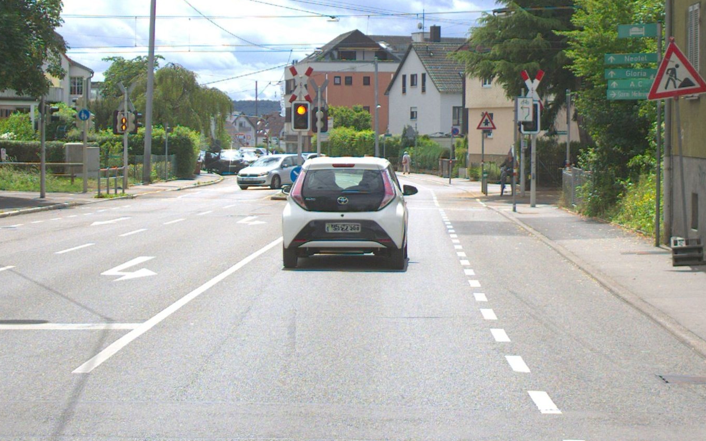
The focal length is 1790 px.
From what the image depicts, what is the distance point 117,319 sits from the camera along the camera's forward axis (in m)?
16.3

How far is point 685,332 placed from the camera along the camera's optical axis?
51.3ft

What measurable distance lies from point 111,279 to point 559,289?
17.5ft

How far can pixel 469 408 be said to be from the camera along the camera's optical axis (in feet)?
35.6

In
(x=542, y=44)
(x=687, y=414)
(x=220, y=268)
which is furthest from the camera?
(x=542, y=44)

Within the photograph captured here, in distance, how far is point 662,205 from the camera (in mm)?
33118

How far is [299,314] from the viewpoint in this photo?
16977 mm

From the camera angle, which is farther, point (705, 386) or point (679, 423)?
point (705, 386)

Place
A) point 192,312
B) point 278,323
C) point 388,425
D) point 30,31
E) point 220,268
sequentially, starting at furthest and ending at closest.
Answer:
1. point 30,31
2. point 220,268
3. point 192,312
4. point 278,323
5. point 388,425

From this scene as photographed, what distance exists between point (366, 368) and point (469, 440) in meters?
3.11

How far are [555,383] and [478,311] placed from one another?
5354 mm

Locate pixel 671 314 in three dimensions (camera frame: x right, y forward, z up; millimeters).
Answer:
(3086, 17409, -899)

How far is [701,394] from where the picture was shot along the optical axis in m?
11.8

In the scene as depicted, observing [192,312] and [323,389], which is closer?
[323,389]

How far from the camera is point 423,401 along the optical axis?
11149 mm

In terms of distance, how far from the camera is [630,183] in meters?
40.9

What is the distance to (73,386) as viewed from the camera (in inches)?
456

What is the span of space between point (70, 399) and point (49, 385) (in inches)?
24.1

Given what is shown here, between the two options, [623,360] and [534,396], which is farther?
[623,360]

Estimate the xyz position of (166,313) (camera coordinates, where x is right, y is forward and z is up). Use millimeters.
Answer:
(-1748, 16744, -866)

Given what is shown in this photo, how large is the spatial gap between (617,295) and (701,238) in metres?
6.70

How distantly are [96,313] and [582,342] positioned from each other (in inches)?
187

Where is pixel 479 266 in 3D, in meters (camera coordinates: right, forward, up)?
(1.72, 24.35, -0.62)
